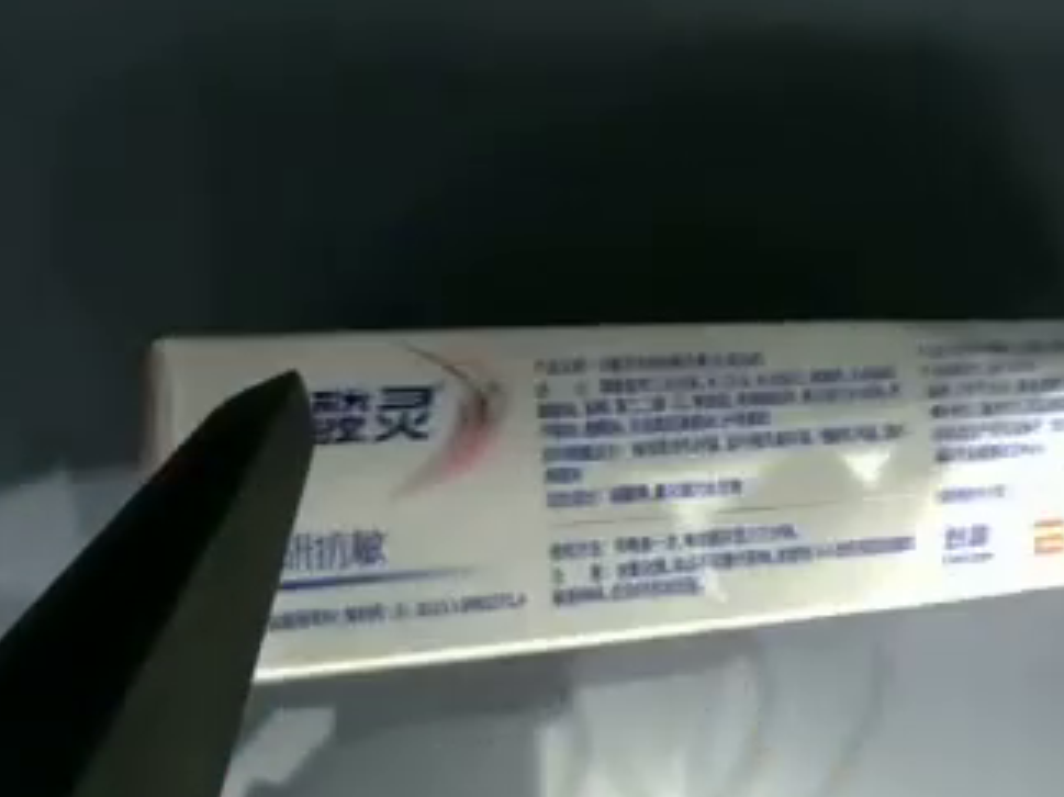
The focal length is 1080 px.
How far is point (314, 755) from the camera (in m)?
0.184
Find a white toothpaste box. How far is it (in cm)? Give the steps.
Position in the image: (591, 489)
Edge pixels: (775, 323), (784, 620)
Size in the image = √((784 − 775)² + (620 − 323)²) = 297 px
Actual size ≈ 4.1 cm
Depth = focal length × actual size / size in the image = 1080 × 4.1 / 297 = 14.9 cm
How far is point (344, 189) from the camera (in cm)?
20.1
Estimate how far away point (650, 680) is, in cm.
19.9
